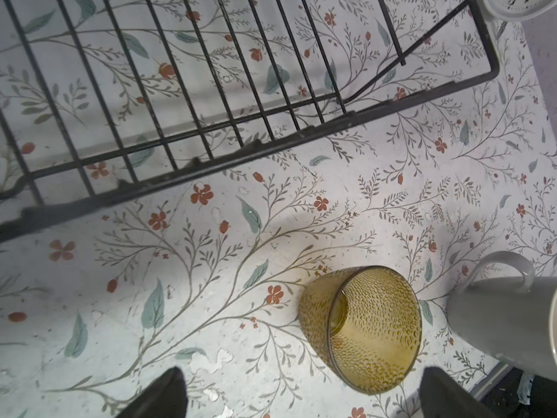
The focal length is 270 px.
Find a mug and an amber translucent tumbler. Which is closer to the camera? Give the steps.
Mug: pixel (531, 320), depth ≈ 21.6 cm
Amber translucent tumbler: pixel (357, 309), depth ≈ 23.9 cm
Comparison: 21.6 < 23.9
Closer: mug
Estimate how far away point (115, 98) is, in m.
0.195
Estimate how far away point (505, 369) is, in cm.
32.4
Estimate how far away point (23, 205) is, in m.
0.169
